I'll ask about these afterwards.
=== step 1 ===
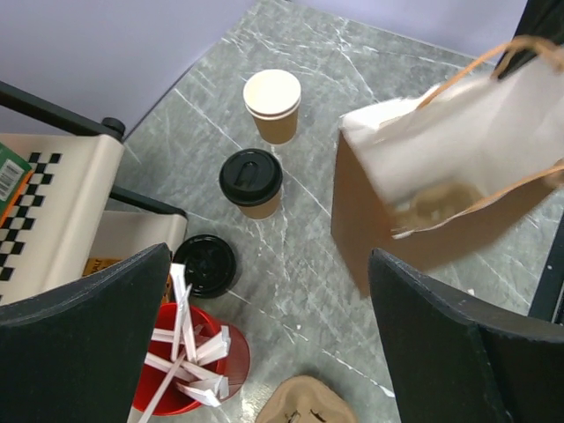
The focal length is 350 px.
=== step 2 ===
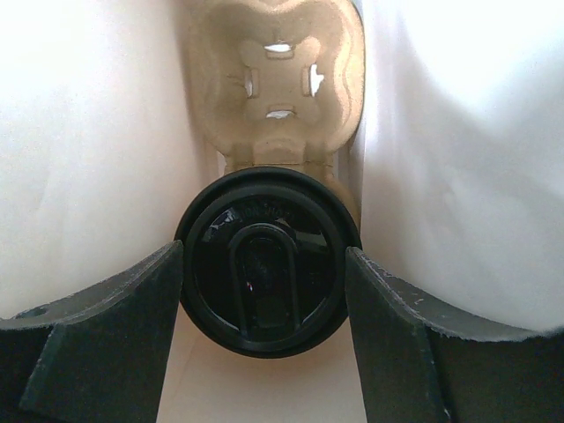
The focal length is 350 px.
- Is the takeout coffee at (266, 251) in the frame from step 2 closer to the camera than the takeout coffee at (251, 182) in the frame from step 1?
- yes
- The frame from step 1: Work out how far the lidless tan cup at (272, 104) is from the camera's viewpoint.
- approx. 20.3 inches
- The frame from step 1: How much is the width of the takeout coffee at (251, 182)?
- approx. 3.3 inches
